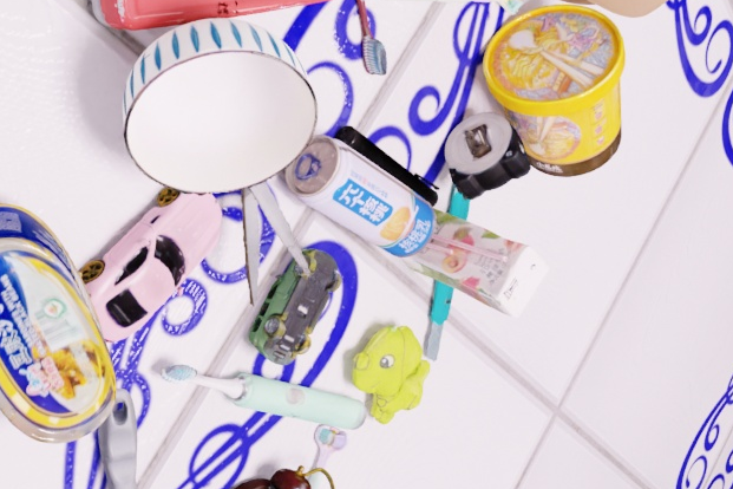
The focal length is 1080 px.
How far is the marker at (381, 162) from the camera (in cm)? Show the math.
Opposite edges: (337, 128), (437, 197)
Physical size across the line of sight ~ 9.8 cm
Size in pixels = sqrt((437 - 337)**2 + (197 - 128)**2) = 121 px
Distance = focal length * physical size / size in pixels = 1080 * 9.8 / 121 = 87.5 cm
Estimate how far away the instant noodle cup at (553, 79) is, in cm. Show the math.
Opposite edges: (557, 4), (557, 175)
Physical size across the line of sight ~ 15.0 cm
Size in pixels = 175 - 4 = 171 px
Distance = focal length * physical size / size in pixels = 1080 * 15.0 / 171 = 94.7 cm
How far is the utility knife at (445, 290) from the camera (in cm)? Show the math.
Opposite edges: (461, 192), (429, 361)
Physical size across the line of sight ~ 15.4 cm
Size in pixels = sqrt((461 - 429)**2 + (361 - 192)**2) = 172 px
Distance = focal length * physical size / size in pixels = 1080 * 15.4 / 172 = 96.7 cm
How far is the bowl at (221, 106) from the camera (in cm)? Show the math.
Opposite edges: (123, 106), (317, 106)
Physical size across the line of sight ~ 11.9 cm
Size in pixels = 317 - 123 = 194 px
Distance = focal length * physical size / size in pixels = 1080 * 11.9 / 194 = 66.2 cm
